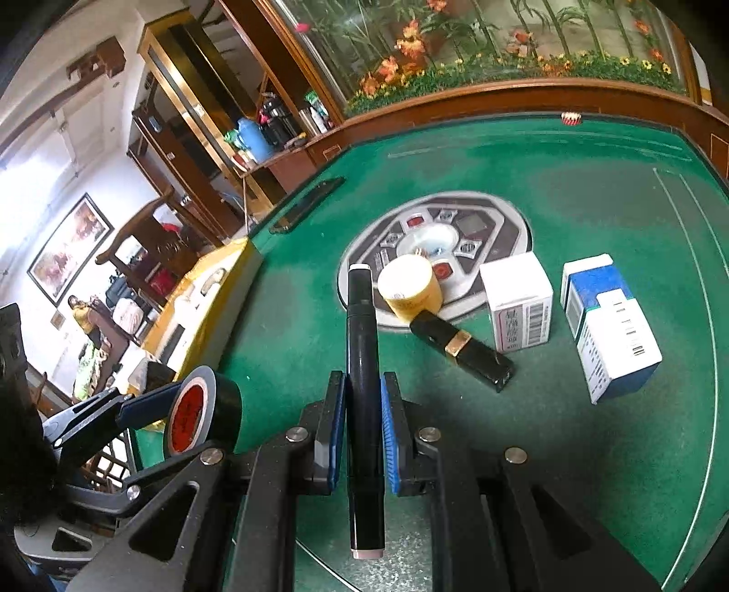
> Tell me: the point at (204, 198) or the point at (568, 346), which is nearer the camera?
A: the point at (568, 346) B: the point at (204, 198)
A: the point at (568, 346)
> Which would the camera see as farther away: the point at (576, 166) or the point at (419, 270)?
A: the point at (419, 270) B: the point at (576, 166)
B: the point at (576, 166)
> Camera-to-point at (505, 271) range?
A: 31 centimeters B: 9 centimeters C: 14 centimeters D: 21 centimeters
C: 14 centimeters
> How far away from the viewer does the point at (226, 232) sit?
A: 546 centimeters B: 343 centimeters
B: 343 centimeters
